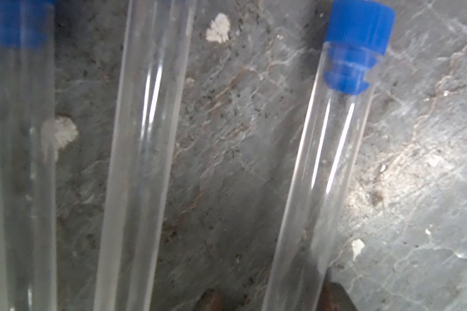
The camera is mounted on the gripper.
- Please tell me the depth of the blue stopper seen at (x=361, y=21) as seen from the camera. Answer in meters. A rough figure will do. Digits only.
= 0.08
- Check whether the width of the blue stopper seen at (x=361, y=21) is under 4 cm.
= yes
